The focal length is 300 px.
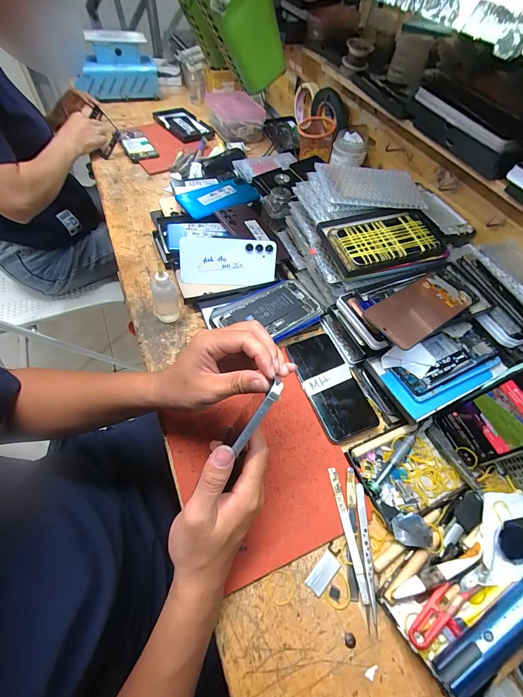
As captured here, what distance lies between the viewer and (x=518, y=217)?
442mm

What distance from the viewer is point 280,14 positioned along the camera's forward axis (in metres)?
0.666

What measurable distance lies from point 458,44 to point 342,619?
774 millimetres

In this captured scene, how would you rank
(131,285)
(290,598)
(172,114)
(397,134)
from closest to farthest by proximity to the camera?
(290,598) < (131,285) < (397,134) < (172,114)

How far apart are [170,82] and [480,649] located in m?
1.356

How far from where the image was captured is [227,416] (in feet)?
1.295

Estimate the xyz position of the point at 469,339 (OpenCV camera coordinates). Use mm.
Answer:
(308, -14, 442)

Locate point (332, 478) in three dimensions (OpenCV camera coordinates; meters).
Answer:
(0.087, 0.159, 0.365)

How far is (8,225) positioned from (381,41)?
81.8 cm

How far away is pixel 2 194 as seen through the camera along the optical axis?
506 mm

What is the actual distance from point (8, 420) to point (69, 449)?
0.200m

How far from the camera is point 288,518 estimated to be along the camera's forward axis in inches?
13.37

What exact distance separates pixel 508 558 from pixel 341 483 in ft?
0.600

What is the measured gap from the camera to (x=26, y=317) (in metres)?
0.769

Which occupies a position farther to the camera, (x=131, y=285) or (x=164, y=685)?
(x=131, y=285)

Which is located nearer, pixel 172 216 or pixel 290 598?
pixel 290 598

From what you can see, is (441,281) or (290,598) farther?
(441,281)

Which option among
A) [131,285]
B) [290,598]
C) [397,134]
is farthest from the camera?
[397,134]

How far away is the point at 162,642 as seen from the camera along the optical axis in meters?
0.242

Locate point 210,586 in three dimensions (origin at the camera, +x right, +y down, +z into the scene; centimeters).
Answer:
(-4.4, 20.5, 25.6)

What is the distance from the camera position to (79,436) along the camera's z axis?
0.532m

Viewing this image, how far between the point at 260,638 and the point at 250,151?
0.958 metres

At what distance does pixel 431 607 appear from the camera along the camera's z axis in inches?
11.70
